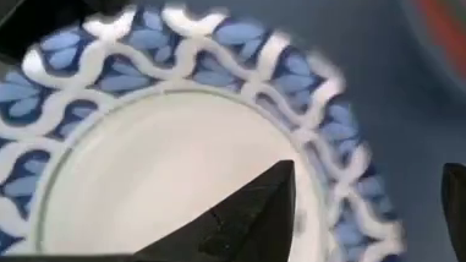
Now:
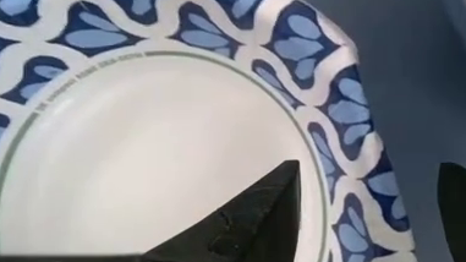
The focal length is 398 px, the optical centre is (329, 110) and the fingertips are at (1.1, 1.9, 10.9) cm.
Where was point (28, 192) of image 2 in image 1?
[69, 217]
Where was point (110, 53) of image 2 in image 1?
[135, 93]
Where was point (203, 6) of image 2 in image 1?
[214, 53]
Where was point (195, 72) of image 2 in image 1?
[206, 106]
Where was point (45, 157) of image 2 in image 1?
[82, 186]
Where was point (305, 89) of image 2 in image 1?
[300, 115]
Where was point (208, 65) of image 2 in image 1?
[217, 99]
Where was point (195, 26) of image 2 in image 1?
[206, 68]
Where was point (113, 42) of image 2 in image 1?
[137, 84]
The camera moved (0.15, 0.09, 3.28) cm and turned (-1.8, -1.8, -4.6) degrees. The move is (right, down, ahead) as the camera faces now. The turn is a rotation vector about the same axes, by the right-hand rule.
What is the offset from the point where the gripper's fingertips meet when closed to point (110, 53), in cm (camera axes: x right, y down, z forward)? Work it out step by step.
Same point in image 1: (135, 93)
Lens distortion: small
With the camera's turn undone = (135, 93) rotated by (1.8, 1.8, 4.6) degrees = (152, 66)
Disparity in x = 152 − 110 = 42 px
Pixels from centre = 152 − 329 = -177 px
Depth = (focal length × move right − pixels from centre × move ahead) ÷ disparity = (398 × 0.15 − (-177) × 3.28) ÷ 42 = (59.7 − (-580.56)) ÷ 42 = 640.26 ÷ 42 = 15.2 cm
Right of the camera = (x − centre x) × depth ÷ focal length = (110 − 329) × 15.2 ÷ 398 = -8.4 cm
Down from the camera = (y − centre y) × depth ÷ focal length = (53 − 110) × 15.2 ÷ 398 = -2.2 cm
Offset = (right, down, depth) − fingertips = (-8.4, -2.2, 15.2) − (1.1, 1.9, 10.9) = (-9.5, -4.1, 4.3) cm
If I closed now, would that point be between the fingertips? no
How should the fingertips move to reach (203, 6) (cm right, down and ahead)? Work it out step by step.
Same point in image 1: (214, 53)
Lens distortion: small
With the camera's turn undone = (214, 53) rotated by (1.8, 1.8, 4.6) degrees = (232, 32)
Disparity in x = 232 − 203 = 29 px
Pixels from centre = 232 − 329 = -97 px
Depth = (focal length × move right − pixels from centre × move ahead) ÷ disparity = (398 × 0.15 − (-97) × 3.28) ÷ 29 = (59.7 − (-318.16)) ÷ 29 = 377.86 ÷ 29 = 13.0 cm
Right of the camera = (x − centre x) × depth ÷ focal length = (203 − 329) × 13.0 ÷ 398 = -4.1 cm
Down from the camera = (y − centre y) × depth ÷ focal length = (6 − 110) × 13.0 ÷ 398 = -3.4 cm
Offset = (right, down, depth) − fingertips = (-4.1, -3.4, 13.0) − (1.1, 1.9, 10.9) = (-5.2, -5.3, 2.1) cm
If I closed now, would that point be between the fingertips? no
